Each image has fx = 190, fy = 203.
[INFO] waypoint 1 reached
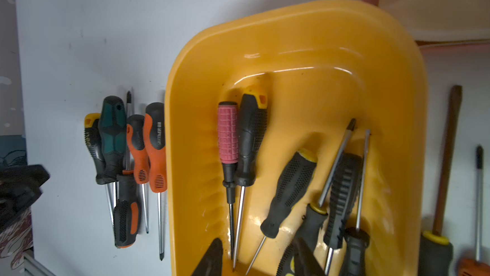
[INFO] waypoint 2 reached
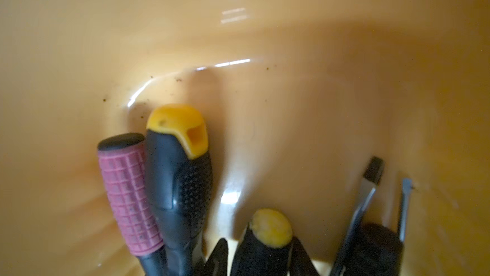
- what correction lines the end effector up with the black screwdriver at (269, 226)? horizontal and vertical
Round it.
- Right: 1 cm / up: 2 cm
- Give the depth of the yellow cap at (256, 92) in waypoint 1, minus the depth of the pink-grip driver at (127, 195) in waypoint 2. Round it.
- 8 cm
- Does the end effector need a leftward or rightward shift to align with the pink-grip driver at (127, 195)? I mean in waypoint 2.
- Left
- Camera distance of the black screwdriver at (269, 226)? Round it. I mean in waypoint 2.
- About 8 cm
